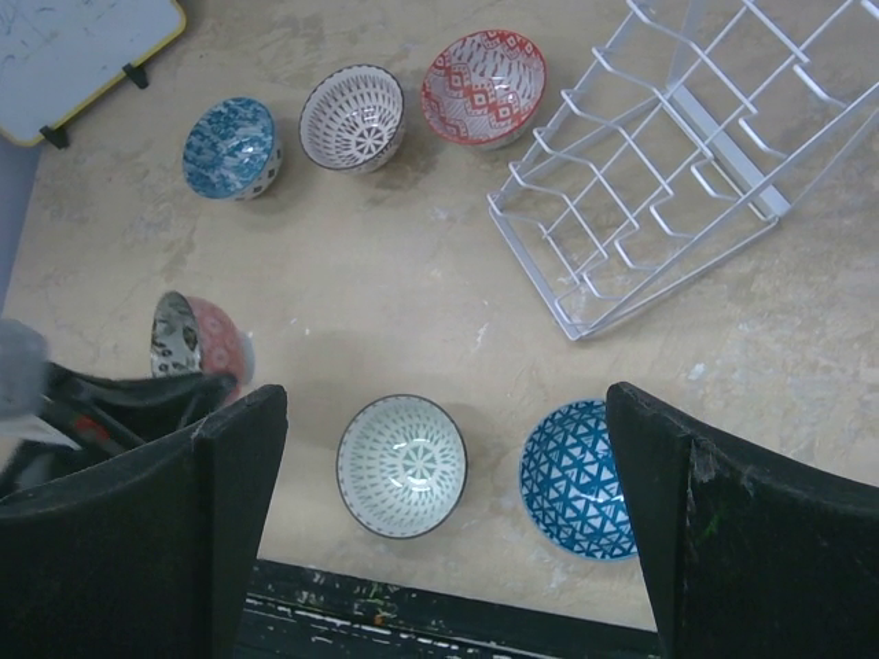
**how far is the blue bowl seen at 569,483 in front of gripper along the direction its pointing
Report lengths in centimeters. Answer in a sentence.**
Looking down the gripper's axis, the fingertips are behind the blue bowl seen at 569,483 by 10.2 cm.

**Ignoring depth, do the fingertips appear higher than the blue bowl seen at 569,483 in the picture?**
Yes.

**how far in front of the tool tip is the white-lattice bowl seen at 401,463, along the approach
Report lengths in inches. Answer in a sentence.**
Only counting the approach direction, the white-lattice bowl seen at 401,463 is forward of the fingertip plane by 5.4 in.

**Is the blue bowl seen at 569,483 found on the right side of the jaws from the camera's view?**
yes

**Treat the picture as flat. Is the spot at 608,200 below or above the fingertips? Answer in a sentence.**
In the picture, the spot at 608,200 is above the fingertips.

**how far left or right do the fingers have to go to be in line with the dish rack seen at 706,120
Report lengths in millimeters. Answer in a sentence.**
The arm's lateral step to align the jaws with the dish rack seen at 706,120 is 231 mm to the right.

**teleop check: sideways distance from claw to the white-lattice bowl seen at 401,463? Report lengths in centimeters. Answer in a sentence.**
In the left-right direction, the white-lattice bowl seen at 401,463 is displaced from the claw by 4.2 cm to the left.

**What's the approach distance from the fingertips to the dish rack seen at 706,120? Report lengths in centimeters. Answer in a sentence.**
The dish rack seen at 706,120 lies ahead of the gripper tips, along the gripper axis, by 36.6 cm.

